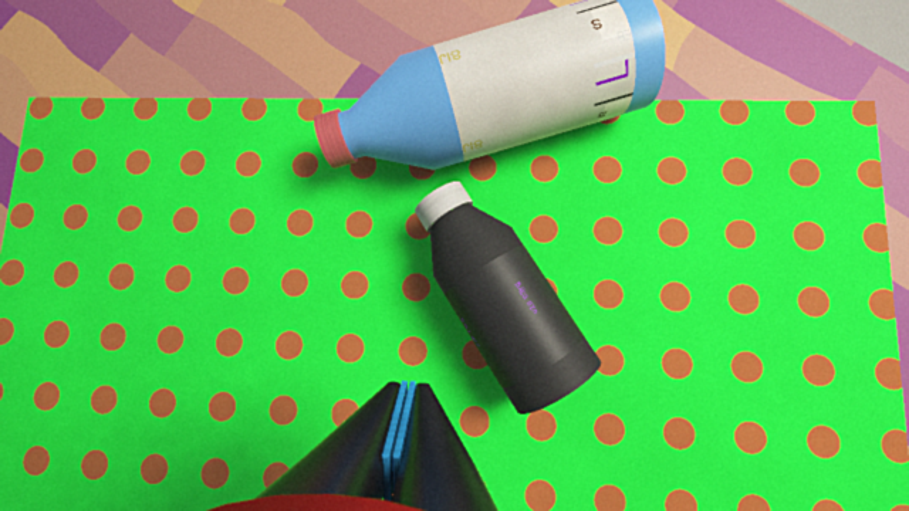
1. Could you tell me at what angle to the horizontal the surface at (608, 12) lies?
14 deg.
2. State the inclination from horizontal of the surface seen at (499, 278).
6 deg.
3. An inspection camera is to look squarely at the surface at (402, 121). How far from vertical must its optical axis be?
39 deg.
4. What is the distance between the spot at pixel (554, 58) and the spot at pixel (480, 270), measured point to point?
11 centimeters.
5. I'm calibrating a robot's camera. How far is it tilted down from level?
82 deg.
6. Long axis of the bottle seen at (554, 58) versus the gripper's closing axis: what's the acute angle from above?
18 deg.
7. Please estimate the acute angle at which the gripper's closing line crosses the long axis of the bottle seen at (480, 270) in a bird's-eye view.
56 deg.
